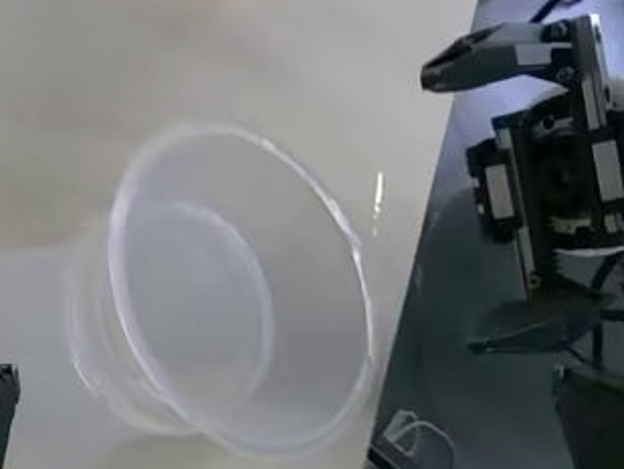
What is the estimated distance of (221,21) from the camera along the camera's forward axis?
1.158ft

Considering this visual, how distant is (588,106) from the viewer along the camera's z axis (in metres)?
0.281

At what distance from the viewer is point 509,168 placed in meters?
0.300

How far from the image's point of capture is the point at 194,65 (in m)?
0.336

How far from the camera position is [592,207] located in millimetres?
283

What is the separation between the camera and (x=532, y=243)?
294mm

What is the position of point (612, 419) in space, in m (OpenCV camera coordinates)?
(0.034, 0.021, 0.092)

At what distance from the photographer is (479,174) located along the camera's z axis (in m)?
0.314

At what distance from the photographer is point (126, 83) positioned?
306mm

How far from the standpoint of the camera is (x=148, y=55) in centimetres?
31.9
